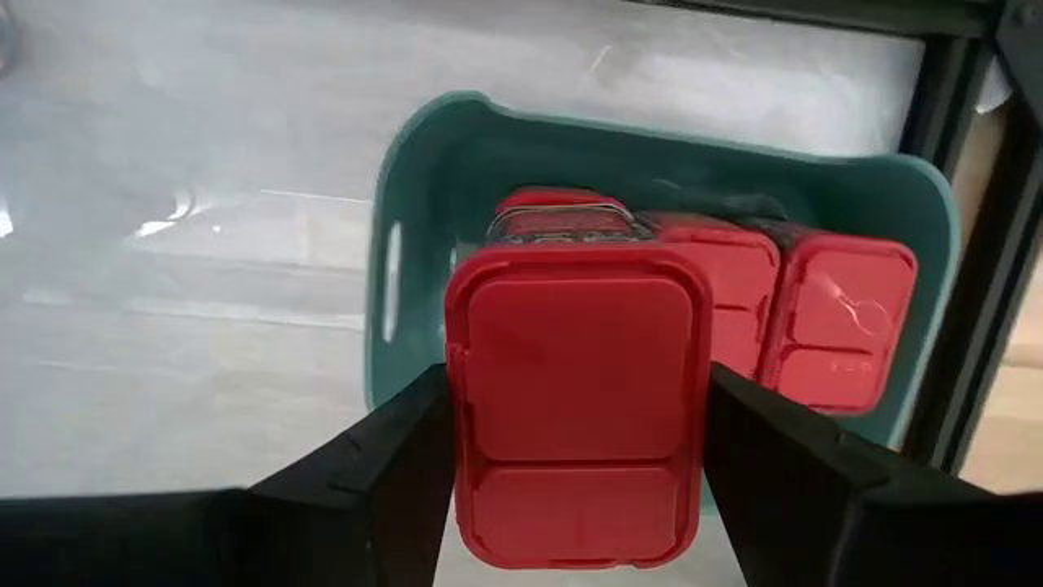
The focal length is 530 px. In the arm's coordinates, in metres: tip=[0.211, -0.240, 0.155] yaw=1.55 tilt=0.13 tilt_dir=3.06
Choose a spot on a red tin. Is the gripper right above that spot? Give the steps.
Red tin: at (580, 414)
Spot straight below the gripper: (580, 385)
Gap right in the picture ≈ -0.001 m
Gap up in the picture ≈ -0.002 m
Picture right, in the arm's axes = (cos(yaw), sin(yaw)) = (cos(1.55), sin(1.55)) = (0.021, 1.000)
Picture up, in the arm's axes = (-sin(yaw), cos(yaw)) = (-1.000, 0.021)
Move = gap right × picture right + gap up × picture up = -0.001 × (0.021, 1.000) + (-0.002) × (-1.000, 0.021) = (0.002, -0.001) m
Target = tip + move = (0.211, -0.240) + (0.002, -0.001) = (0.213, -0.241) m
Length of the move = √(0.002² + (-0.001)²) = 0.002 m
Lined up (within 0.02 m)? 0.002 < 0.02, so yes
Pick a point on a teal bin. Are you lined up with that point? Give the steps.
Teal bin: at (421, 212)
Spot straight below the gripper: (580, 385)
Gap right in the picture ≈ -0.055 m
Gap up in the picture ≈ 0.025 m
Picture right, in the arm's axes = (cos(yaw), sin(yaw)) = (cos(1.55), sin(1.55)) = (0.021, 1.000)
Picture up, in the arm's axes = (-sin(yaw), cos(yaw)) = (-1.000, 0.021)
Move = gap right × picture right + gap up × picture up = -0.055 × (0.021, 1.000) + 0.025 × (-1.000, 0.021) = (-0.026, -0.054) m
Target = tip + move = (0.211, -0.240) + (-0.026, -0.054) = (0.185, -0.294) m
Length of the move = √((-0.026)² + (-0.054)²) = 0.060 m
Lined up (within 0.02 m)? 0.060 ≥ 0.02, so no
